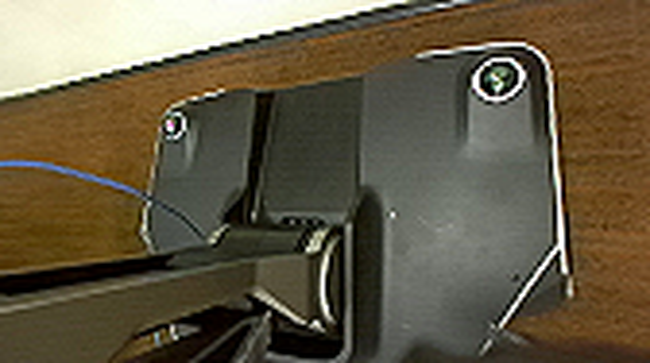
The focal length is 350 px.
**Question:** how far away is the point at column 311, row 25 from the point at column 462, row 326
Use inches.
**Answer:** 28.2 inches.

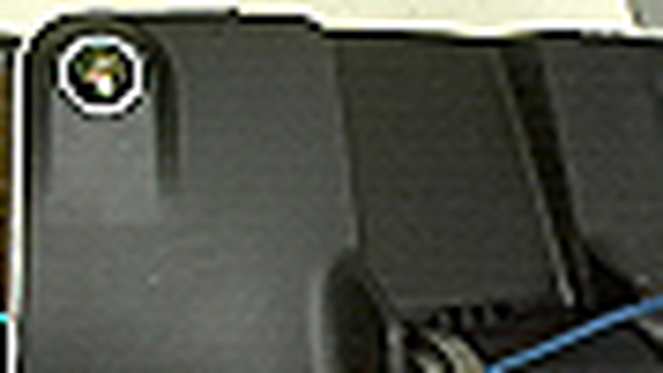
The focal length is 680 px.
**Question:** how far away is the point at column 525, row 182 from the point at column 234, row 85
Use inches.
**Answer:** 10.3 inches.

